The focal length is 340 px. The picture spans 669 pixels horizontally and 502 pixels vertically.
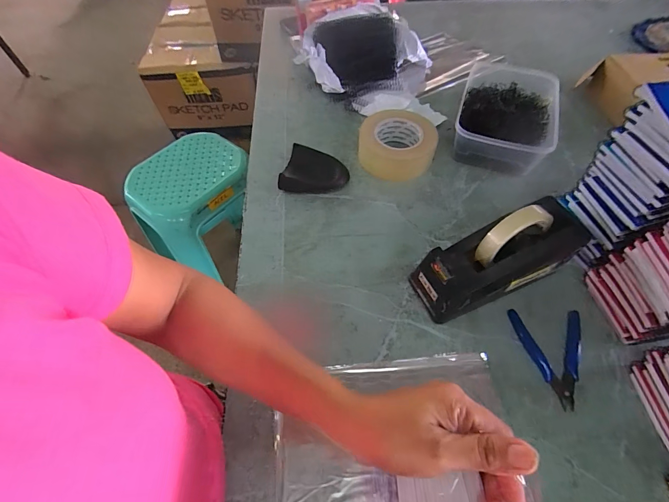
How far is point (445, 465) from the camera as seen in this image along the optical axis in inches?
8.05

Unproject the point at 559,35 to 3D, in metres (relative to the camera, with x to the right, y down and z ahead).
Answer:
(0.748, -0.716, 1.137)

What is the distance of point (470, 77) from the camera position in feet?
2.529

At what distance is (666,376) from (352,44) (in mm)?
765

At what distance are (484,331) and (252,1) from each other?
1468mm

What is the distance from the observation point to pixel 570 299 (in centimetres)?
46.7

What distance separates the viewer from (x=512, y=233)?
1.281ft

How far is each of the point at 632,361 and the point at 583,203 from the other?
0.216 metres

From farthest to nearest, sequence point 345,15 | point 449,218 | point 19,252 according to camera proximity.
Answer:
1. point 345,15
2. point 449,218
3. point 19,252

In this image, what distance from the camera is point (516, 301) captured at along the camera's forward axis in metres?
0.466

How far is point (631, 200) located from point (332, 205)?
39.1 cm

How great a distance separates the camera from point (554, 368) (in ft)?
1.373

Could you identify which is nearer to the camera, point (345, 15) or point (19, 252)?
point (19, 252)

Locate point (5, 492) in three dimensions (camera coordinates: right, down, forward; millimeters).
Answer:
(-128, 94, 134)

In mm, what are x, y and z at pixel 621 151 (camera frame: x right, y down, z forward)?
(340, -118, 406)

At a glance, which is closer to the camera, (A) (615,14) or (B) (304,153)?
(B) (304,153)

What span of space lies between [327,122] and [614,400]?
623mm

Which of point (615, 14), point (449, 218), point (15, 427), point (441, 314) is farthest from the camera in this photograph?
point (615, 14)

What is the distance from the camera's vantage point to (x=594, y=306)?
46.2 centimetres

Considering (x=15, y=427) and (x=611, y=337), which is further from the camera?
(x=611, y=337)

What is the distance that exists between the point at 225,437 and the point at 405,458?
0.250 meters

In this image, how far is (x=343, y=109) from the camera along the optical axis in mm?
707

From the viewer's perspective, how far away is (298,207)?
0.563 metres
